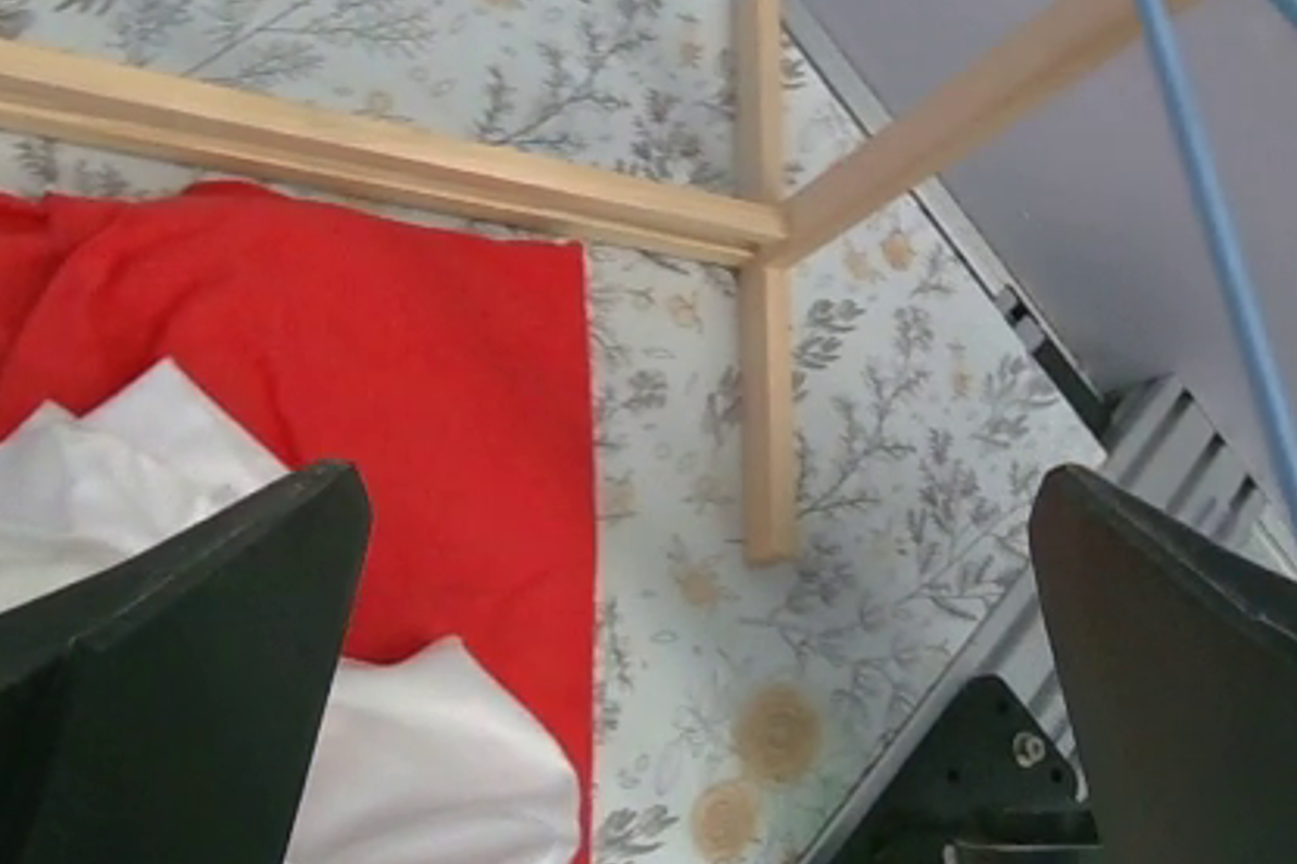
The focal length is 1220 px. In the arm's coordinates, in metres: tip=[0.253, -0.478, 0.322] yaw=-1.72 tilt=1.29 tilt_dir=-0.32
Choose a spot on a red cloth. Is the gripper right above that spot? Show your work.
Red cloth: at (400, 350)
Where the gripper would land: (250, 684)
Offset right in the image ≈ 0.033 m
Offset up in the image ≈ 0.116 m
Image right, in the arm's axes = (cos(yaw), sin(yaw)) = (cos(-1.72), sin(-1.72)) = (-0.149, -0.989)
Image up, in the arm's axes = (-sin(yaw), cos(yaw)) = (0.989, -0.149)
Move = offset right * image right + offset up * image up = 0.033 * (-0.149, -0.989) + 0.116 * (0.989, -0.149) = (0.110, -0.050) m
Target = tip + move = (0.253, -0.478) + (0.110, -0.050) = (0.363, -0.528) m
Length of the move = sqrt(0.110^2 + (-0.050)^2) = 0.121 m
Lined up (within 0.02 m)? 0.121 >= 0.02, so no
